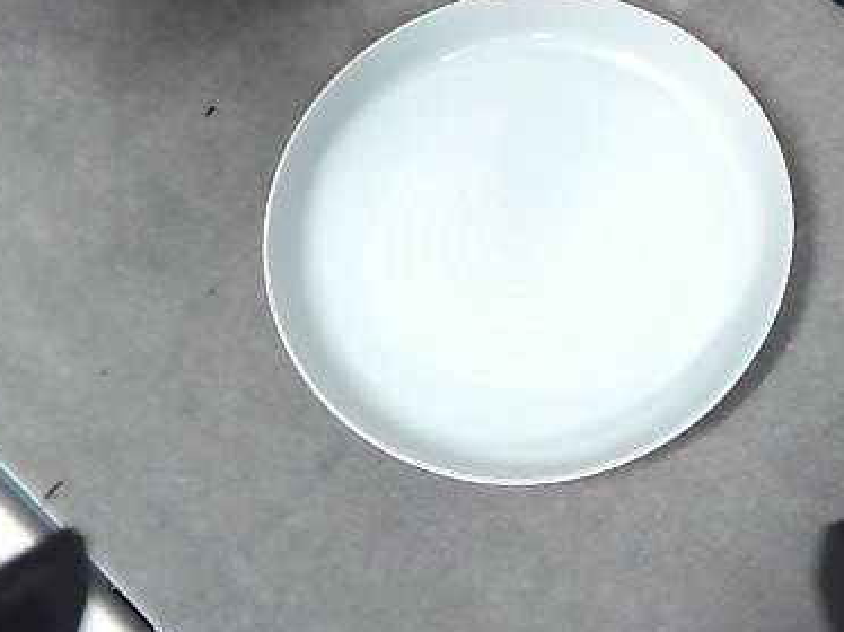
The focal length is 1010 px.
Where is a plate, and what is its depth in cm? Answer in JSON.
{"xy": [529, 213], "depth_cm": 37.2}
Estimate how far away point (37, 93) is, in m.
0.427
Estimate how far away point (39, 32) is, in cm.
43.6
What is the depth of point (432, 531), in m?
0.346
